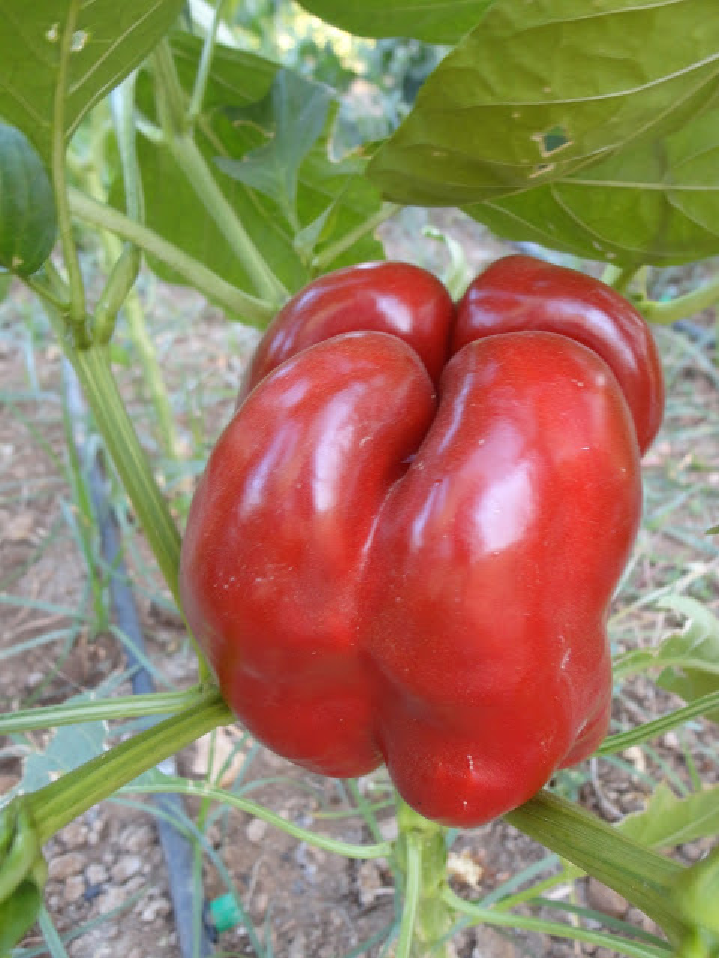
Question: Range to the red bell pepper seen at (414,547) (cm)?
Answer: 24.1 cm

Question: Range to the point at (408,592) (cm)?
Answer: 24.0 cm

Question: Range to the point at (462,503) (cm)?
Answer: 23.8 cm

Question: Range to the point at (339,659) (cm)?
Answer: 25.0 cm

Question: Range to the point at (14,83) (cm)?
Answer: 26.7 cm

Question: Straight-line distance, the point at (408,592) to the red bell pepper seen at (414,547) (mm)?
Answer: 8 mm

